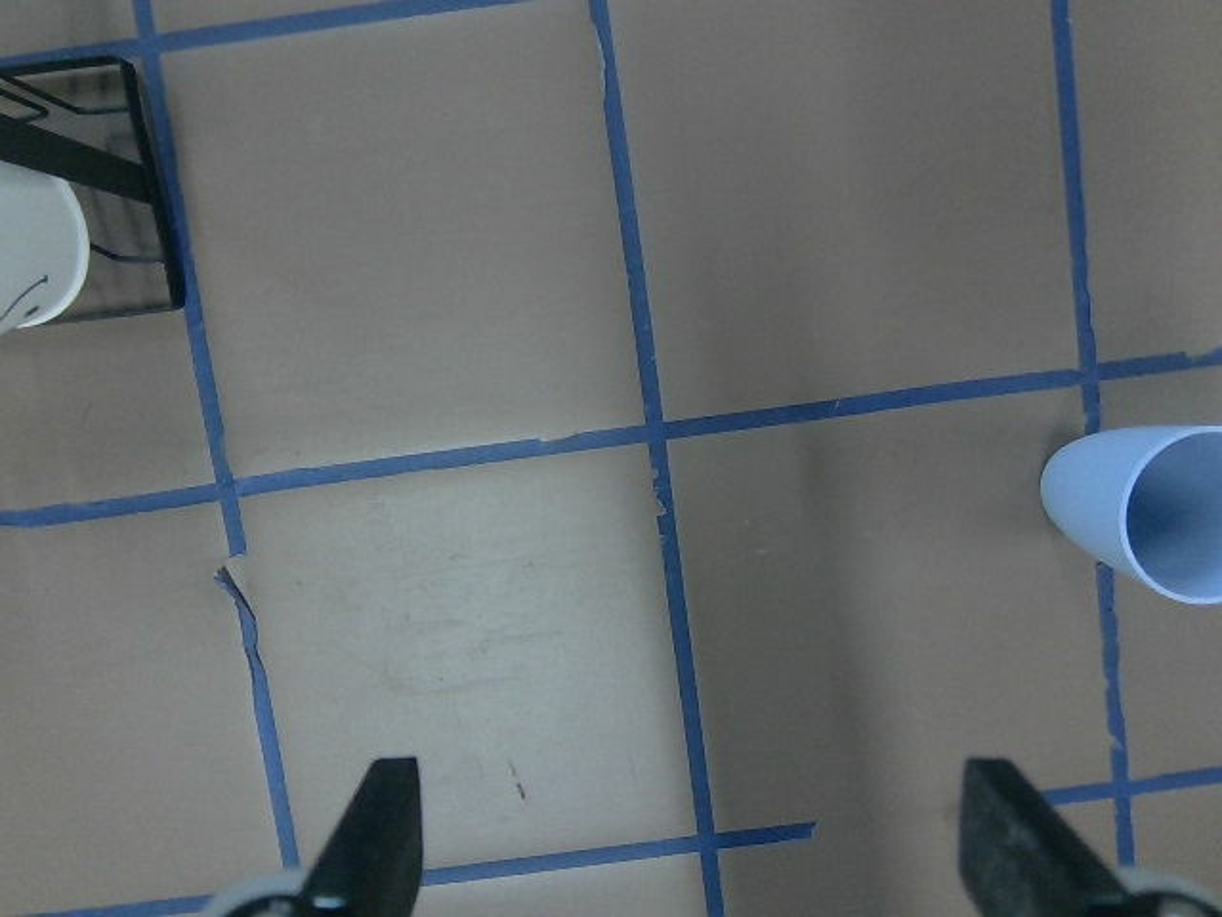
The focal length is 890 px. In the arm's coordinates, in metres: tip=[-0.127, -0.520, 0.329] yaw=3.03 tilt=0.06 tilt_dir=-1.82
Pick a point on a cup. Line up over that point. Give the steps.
Cup: at (1169, 524)
Going straight down, the gripper lands at: (638, 535)
Gap right in the image ≈ 0.276 m
Gap up in the image ≈ 0.004 m
Image right, in the arm's axes = (cos(yaw), sin(yaw)) = (cos(3.03), sin(3.03)) = (-0.994, 0.111)
Image up, in the arm's axes = (-sin(yaw), cos(yaw)) = (-0.111, -0.994)
Move = gap right × image right + gap up × image up = 0.276 × (-0.994, 0.111) + 0.004 × (-0.111, -0.994) = (-0.275, 0.027) m
Target = tip + move = (-0.127, -0.520) + (-0.275, 0.027) = (-0.402, -0.493) m
Length of the move = √((-0.275)² + 0.027²) = 0.276 m
Lined up already (within 0.02 m)? 0.276 ≥ 0.02, so no
